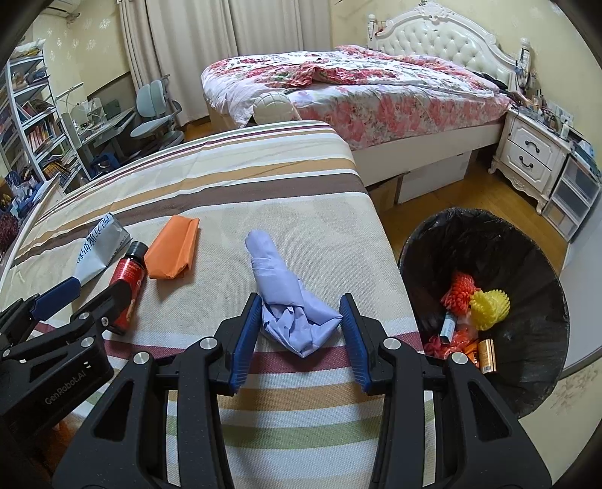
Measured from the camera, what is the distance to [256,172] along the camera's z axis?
0.724ft

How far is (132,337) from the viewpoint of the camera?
11.3 centimetres

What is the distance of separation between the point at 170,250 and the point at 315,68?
0.61 meters

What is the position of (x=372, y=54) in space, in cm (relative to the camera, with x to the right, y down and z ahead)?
(63.8, -169.8, 150.3)

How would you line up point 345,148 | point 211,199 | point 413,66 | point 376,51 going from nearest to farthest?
1. point 211,199
2. point 345,148
3. point 413,66
4. point 376,51

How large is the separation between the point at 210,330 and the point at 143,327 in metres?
0.05

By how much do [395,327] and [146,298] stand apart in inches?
6.36

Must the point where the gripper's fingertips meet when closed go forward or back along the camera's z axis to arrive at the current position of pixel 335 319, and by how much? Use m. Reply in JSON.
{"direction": "back", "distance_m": 0.021}

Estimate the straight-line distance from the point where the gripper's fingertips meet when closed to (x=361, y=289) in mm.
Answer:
35

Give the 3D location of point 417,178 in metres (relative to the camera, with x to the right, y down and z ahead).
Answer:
(0.557, -0.311, 0.986)

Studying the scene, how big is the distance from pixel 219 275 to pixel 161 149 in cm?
231.2

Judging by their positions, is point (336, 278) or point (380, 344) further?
point (336, 278)

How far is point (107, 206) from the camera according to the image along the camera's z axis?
0.23 m

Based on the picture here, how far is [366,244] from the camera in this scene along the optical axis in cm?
15.2

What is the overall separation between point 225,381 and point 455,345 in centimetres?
29.4

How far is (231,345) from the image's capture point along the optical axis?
77 mm

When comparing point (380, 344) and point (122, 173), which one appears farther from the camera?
point (122, 173)

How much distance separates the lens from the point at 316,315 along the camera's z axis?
0.354 ft

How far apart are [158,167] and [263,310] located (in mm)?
284

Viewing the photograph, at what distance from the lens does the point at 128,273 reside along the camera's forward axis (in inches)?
4.97

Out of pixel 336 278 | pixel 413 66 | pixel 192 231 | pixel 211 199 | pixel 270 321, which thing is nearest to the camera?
pixel 270 321

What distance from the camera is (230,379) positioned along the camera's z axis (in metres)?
0.06

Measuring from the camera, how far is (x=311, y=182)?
0.20m

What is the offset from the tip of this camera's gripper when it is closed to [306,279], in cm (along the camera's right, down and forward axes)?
(0.2, -1.5, 0.8)

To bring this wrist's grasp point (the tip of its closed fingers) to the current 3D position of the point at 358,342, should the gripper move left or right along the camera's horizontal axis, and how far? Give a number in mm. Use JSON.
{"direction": "right", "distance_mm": 21}

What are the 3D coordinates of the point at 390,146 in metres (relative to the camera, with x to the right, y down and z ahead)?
(0.311, -0.337, 0.725)
